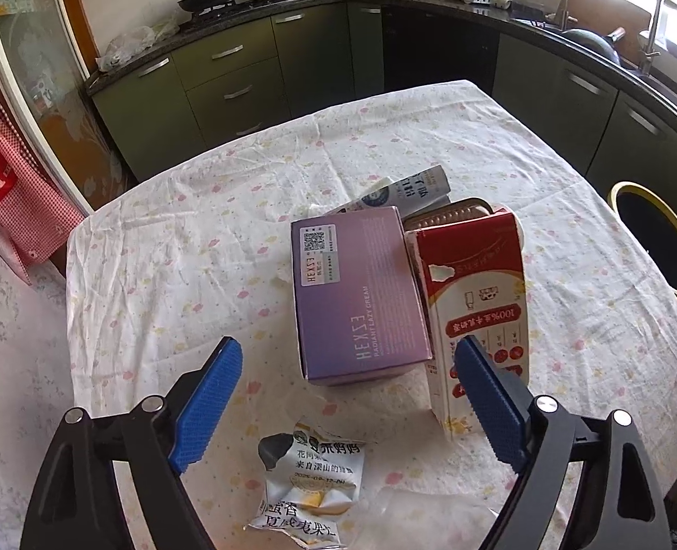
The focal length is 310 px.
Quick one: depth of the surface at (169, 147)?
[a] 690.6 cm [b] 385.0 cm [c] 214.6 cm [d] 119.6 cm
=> d
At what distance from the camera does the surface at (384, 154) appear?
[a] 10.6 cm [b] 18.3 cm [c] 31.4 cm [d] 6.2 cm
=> c
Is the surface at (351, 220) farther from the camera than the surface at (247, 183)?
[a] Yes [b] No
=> b
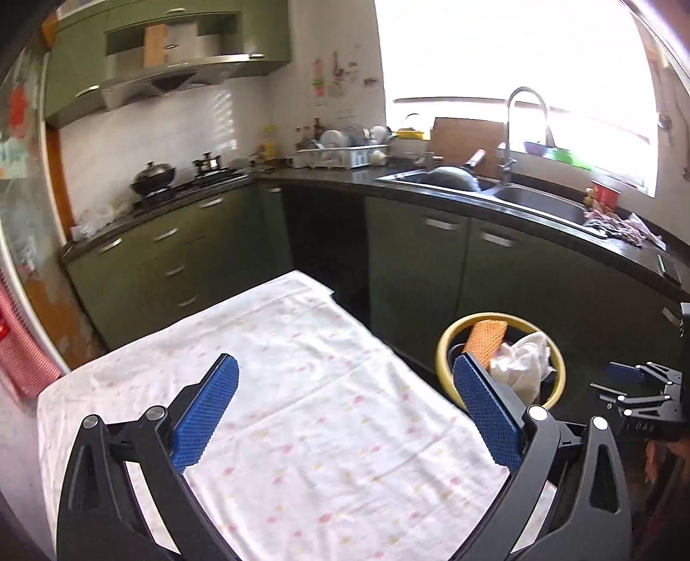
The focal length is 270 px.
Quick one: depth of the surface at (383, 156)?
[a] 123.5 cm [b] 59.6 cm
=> a
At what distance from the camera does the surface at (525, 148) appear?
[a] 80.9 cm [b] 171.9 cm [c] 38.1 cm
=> a
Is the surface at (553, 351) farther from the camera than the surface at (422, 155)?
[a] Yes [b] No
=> b
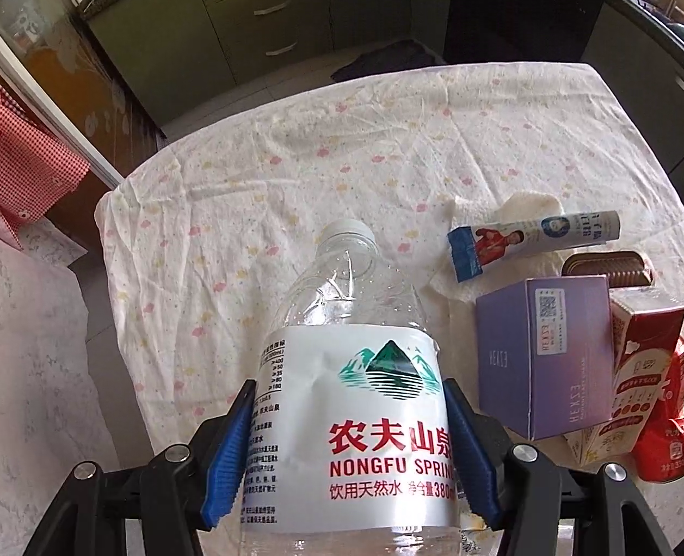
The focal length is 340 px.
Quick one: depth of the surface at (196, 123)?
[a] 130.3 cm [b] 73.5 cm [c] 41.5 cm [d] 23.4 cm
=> a
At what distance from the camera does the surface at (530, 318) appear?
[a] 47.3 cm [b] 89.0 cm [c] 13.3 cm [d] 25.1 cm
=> c
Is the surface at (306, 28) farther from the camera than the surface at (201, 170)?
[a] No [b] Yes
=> b
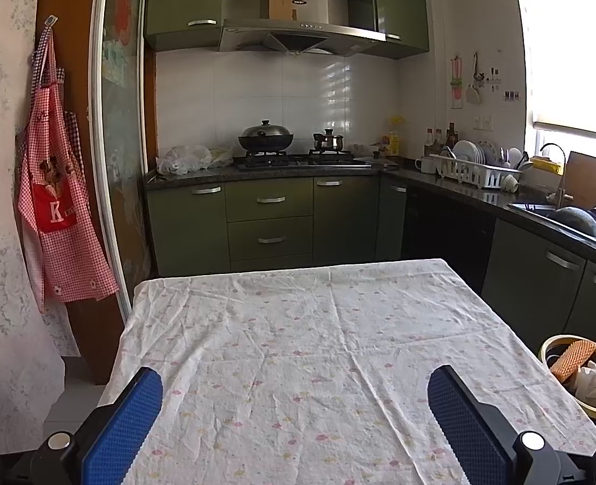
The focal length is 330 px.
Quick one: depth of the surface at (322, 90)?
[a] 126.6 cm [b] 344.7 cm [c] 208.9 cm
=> c
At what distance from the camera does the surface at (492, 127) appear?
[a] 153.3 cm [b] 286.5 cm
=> a
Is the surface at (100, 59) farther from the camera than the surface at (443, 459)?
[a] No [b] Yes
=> b
